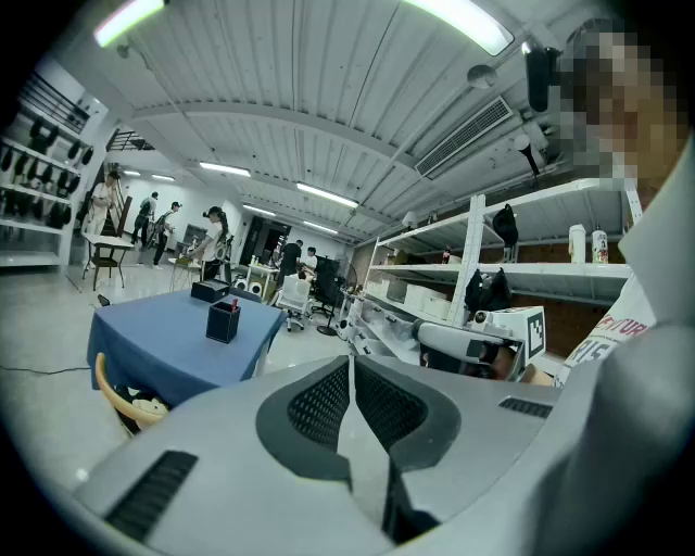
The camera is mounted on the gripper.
| camera-to-pixel (220,153) distance | 8.1 feet. |
| pixel (205,328) to pixel (370,178) dist | 9.8 feet. |
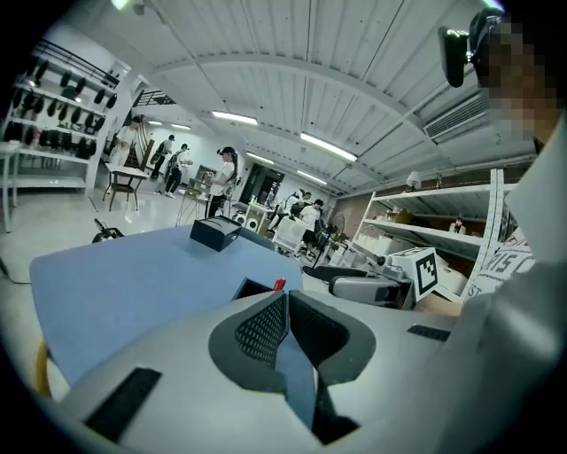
| camera-to-pixel (219,205) distance | 6.2 feet. |
| pixel (209,295) to pixel (172,237) dist | 1.0 feet. |
